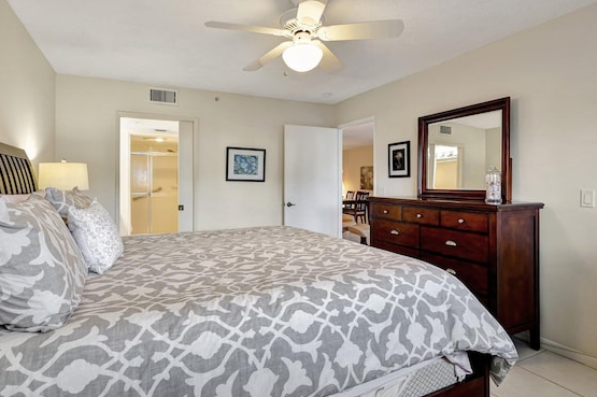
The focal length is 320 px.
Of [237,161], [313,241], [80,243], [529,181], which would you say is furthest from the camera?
[237,161]

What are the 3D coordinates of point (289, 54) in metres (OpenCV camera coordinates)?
(-0.06, -0.88, 1.93)

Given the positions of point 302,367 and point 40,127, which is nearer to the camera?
point 302,367

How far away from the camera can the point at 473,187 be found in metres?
2.91

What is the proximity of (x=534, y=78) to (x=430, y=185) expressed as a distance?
119cm

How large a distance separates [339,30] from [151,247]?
1755 mm

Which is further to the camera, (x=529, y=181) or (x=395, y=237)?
(x=395, y=237)

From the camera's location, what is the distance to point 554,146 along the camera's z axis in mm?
2416

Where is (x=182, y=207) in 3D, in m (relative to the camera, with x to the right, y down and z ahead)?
(-1.46, 0.11, 3.92)

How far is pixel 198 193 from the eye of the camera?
13.1 feet

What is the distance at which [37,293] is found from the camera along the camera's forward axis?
33.4 inches

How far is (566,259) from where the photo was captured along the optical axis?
2379 millimetres

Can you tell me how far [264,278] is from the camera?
1361mm

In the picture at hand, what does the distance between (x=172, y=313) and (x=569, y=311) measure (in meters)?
2.71

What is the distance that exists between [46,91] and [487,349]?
395 cm

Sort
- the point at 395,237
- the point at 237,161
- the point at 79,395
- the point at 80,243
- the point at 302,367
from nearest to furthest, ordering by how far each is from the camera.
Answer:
the point at 79,395 → the point at 302,367 → the point at 80,243 → the point at 395,237 → the point at 237,161

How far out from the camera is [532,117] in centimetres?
253

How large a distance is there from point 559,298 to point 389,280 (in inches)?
74.3

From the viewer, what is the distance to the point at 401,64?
126 inches

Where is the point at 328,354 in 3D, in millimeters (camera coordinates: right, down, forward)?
(100, 532, 1112)

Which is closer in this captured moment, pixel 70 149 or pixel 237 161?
pixel 70 149

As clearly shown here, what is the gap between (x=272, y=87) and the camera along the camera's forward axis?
3939 millimetres

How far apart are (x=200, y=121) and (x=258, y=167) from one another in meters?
0.96
